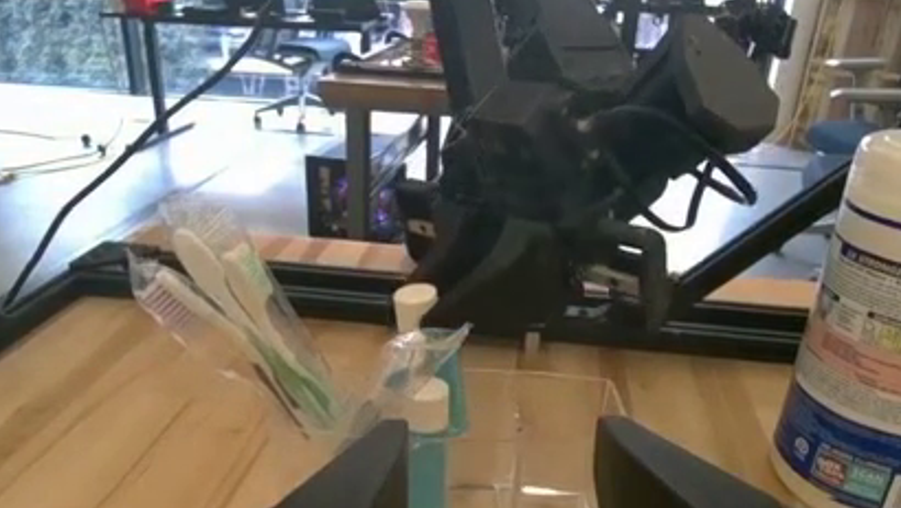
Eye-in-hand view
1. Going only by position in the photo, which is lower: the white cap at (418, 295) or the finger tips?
the finger tips
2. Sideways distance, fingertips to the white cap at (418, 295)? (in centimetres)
left by 2.4
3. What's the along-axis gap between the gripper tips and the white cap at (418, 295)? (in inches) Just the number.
10.1
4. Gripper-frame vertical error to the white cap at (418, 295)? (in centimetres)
down by 6.3
